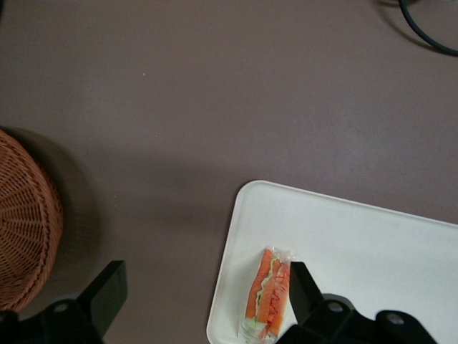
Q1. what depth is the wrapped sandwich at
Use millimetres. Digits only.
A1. 339

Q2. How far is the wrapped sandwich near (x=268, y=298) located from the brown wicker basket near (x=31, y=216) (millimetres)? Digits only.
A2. 356

